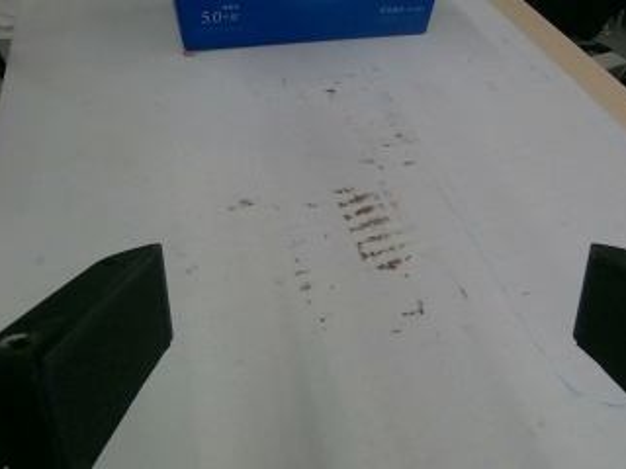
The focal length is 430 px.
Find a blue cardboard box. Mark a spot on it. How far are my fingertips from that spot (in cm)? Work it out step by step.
Where the fingertips would meet: pixel (367, 258), depth ≈ 11.2 cm
Blue cardboard box: pixel (220, 24), depth ≈ 37.3 cm
Forward = object depth - fingertip depth = 37.3 - 11.2 = 26.1 cm
Right of the fingertips ≈ -10.9 cm
Down from the fingertips ≈ -19.1 cm
Distance = √(forward² + right² + down²) = √(26.1² + (-10.9)² + (-19.1)²) = 34.1 cm
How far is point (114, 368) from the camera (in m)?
0.071
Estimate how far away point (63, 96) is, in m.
0.332
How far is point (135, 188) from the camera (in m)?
0.282
